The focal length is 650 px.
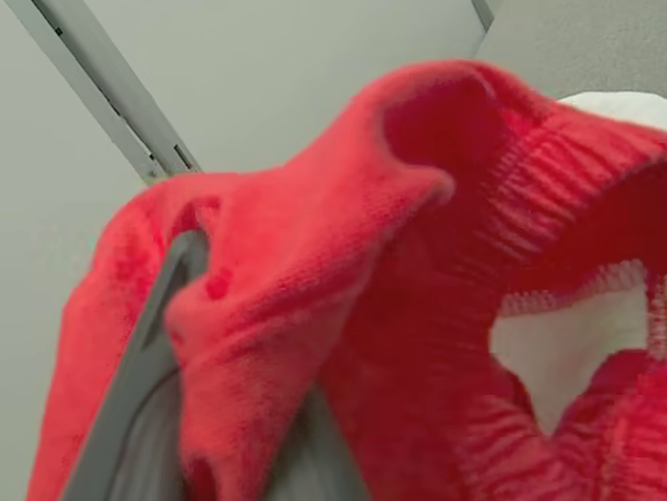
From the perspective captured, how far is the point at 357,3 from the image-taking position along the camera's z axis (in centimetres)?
105.1

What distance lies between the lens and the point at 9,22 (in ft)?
1.864

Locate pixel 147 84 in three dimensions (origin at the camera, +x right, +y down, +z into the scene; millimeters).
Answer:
(-207, -189, 701)

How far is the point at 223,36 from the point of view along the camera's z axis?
80.2 centimetres

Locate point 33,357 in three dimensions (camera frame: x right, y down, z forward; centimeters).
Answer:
(-27.1, 10.0, 55.5)

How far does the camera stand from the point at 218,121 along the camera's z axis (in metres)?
0.783

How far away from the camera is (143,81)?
0.694m

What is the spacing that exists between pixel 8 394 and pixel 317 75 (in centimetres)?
62.7

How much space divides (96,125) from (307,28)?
1.363 ft

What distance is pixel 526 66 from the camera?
29.10 inches

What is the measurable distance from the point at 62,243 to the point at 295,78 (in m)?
0.448

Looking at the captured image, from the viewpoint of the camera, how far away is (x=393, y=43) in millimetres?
1128

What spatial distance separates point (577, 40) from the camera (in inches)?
27.99

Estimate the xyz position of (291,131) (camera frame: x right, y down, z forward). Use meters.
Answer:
(-0.056, -0.163, 0.890)

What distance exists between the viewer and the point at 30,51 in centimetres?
58.5
